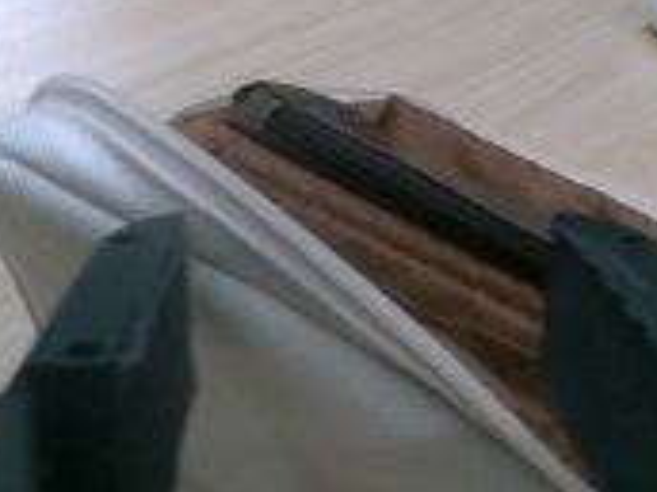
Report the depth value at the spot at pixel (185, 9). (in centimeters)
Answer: 31 cm
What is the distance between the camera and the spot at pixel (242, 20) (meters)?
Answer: 0.31 m
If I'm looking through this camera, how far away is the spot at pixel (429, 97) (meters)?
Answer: 0.30 m
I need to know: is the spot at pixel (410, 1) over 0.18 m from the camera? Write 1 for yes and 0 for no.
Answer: 1
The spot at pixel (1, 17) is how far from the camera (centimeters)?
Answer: 29 cm
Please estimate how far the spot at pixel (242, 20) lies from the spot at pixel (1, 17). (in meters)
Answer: 0.09 m
